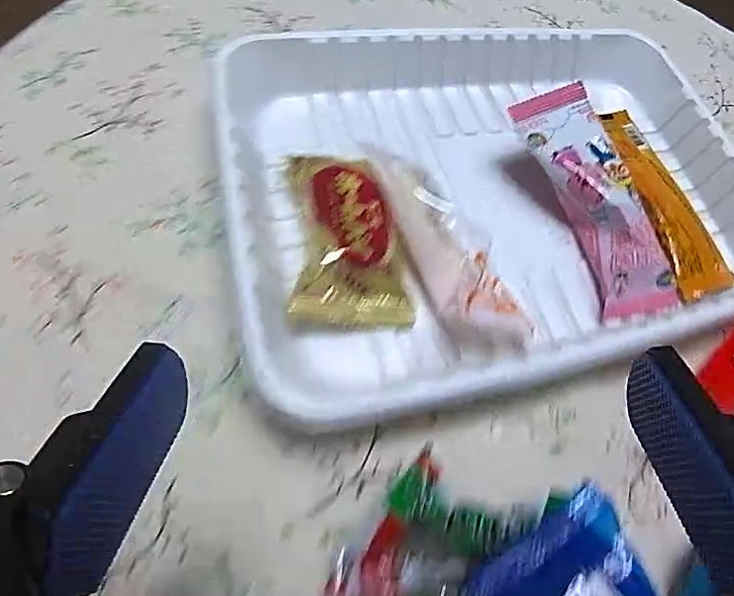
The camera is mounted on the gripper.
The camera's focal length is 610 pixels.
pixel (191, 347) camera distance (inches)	9.3
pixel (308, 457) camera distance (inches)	8.7
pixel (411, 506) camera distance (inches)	7.5
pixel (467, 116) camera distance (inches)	12.5
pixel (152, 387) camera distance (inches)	4.0
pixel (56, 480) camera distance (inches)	3.0
